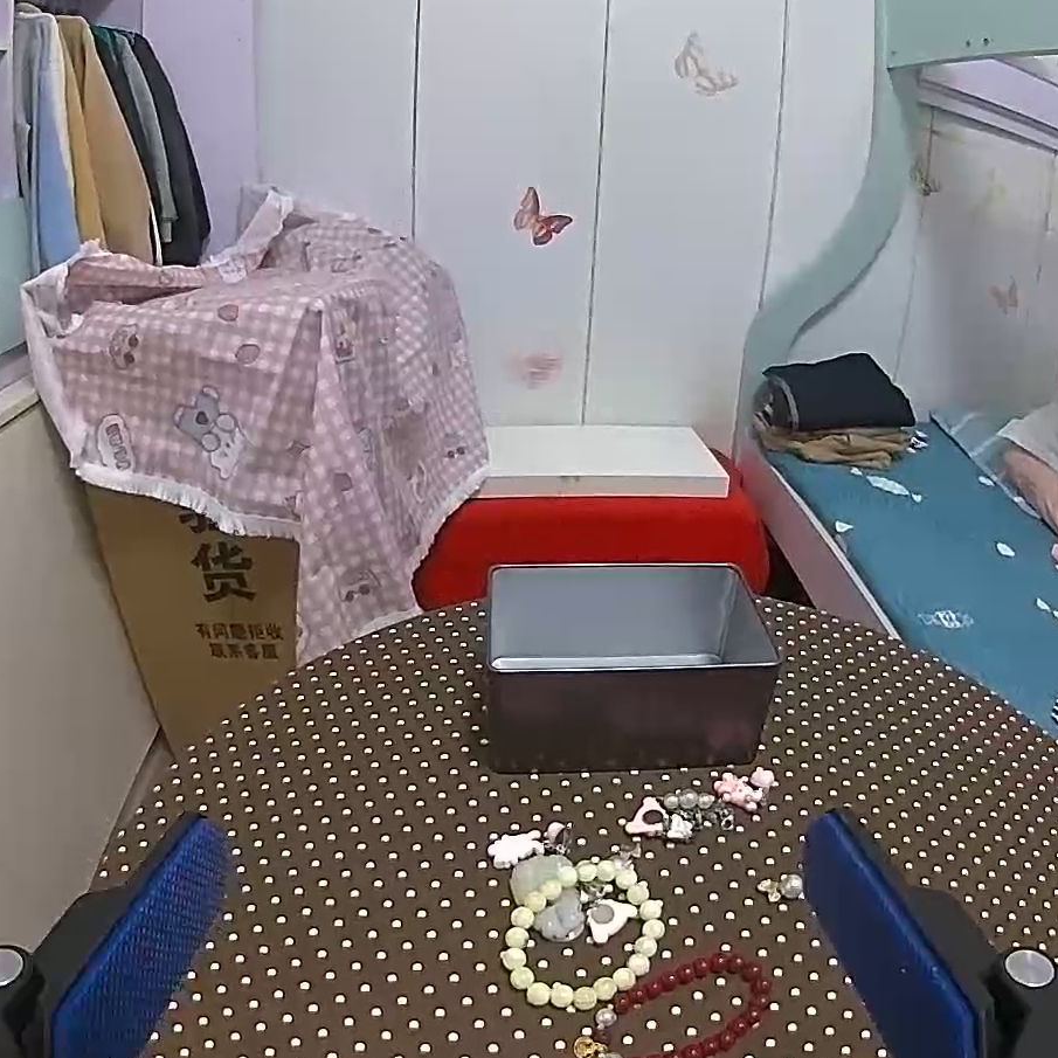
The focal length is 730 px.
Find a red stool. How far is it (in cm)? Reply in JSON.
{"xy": [496, 531], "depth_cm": 145.3}
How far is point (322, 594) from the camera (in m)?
0.949
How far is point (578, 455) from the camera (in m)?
1.556
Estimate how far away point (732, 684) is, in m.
0.342
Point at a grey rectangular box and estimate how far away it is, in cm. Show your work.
Location: (613, 668)
Edges: (485, 670), (780, 665)
Apparent size = sqrt((780 - 485)**2 + (670 - 665)**2) = 295 px
Real size ~ 14.3 cm
Distance = focal length * real size / apparent size = 730 * 14.3 / 295 = 35.4 cm
